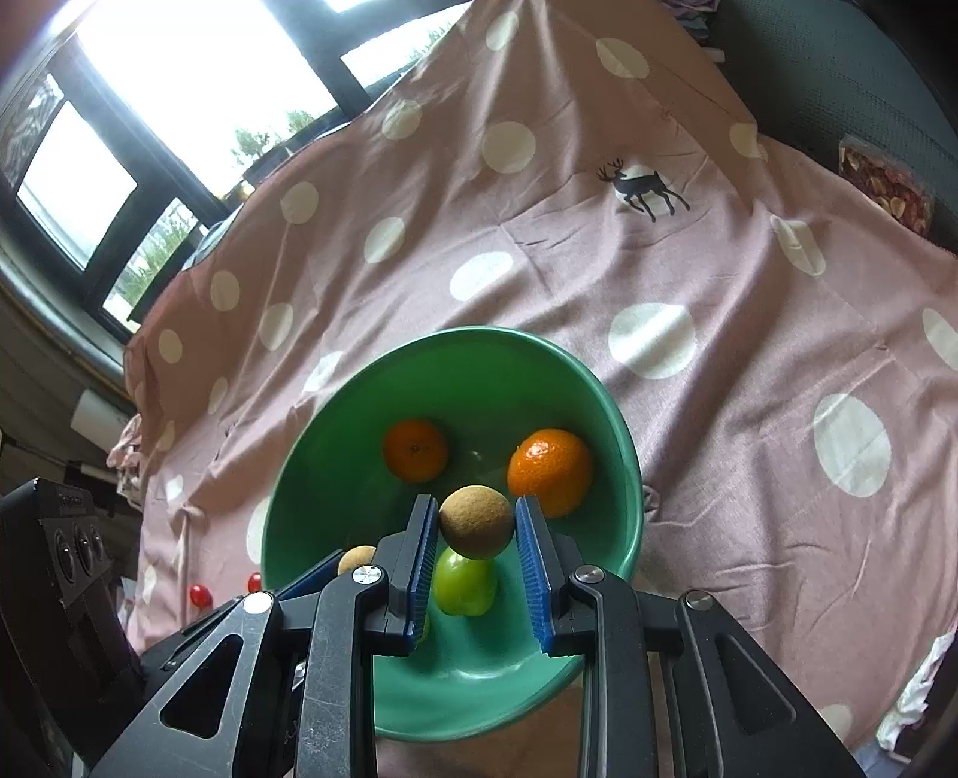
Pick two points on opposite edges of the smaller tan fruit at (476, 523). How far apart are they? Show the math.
True size ≈ 2.5 cm
Edges: (476, 485), (476, 559)
Size in pixels = 559 - 485 = 74 px
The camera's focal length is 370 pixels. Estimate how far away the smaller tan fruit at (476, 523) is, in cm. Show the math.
Depth = focal length × true size / size in pixels = 370 × 2.5 / 74 = 12.5 cm
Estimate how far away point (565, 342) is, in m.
0.257
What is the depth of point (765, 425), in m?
0.168
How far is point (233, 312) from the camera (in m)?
0.508
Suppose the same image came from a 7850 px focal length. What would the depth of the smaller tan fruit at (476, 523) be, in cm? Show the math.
Depth = focal length × true size / size in pixels = 7850 × 2.5 / 74 = 265.2 cm
